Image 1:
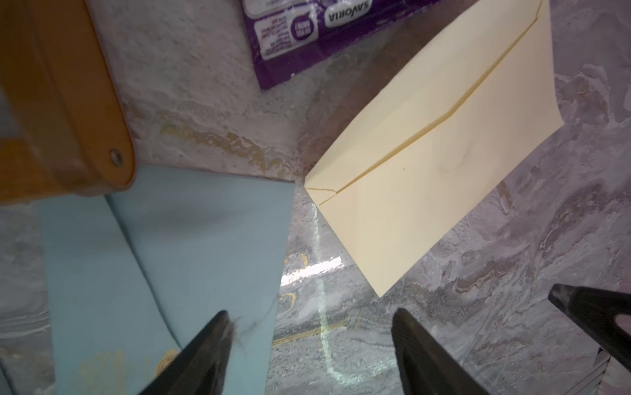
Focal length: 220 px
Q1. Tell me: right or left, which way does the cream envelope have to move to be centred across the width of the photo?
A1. left

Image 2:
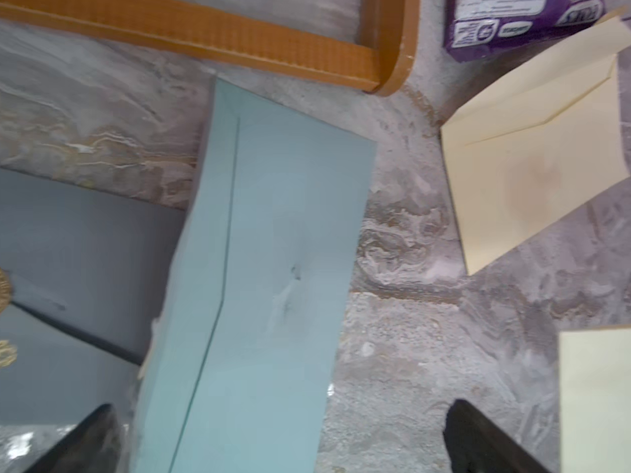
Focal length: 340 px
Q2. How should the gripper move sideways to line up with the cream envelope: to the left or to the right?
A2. right

